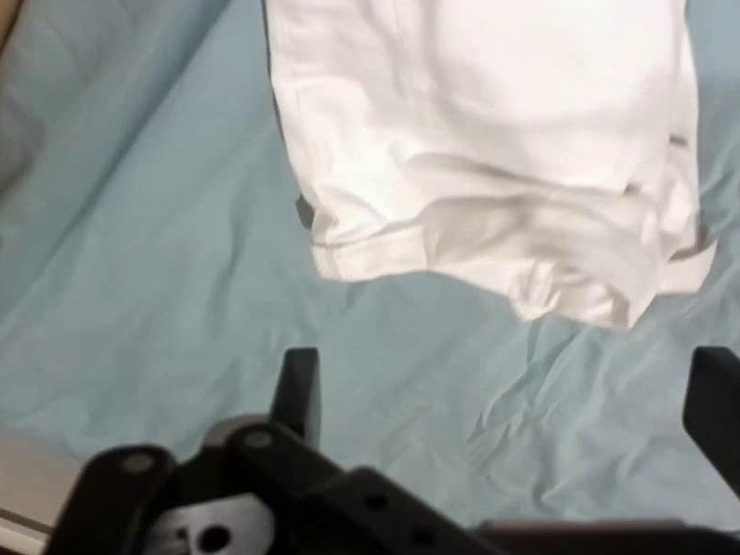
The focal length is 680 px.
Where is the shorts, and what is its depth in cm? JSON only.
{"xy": [496, 109], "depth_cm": 37.1}
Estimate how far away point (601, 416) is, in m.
0.70
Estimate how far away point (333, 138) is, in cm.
44.0
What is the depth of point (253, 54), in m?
0.43
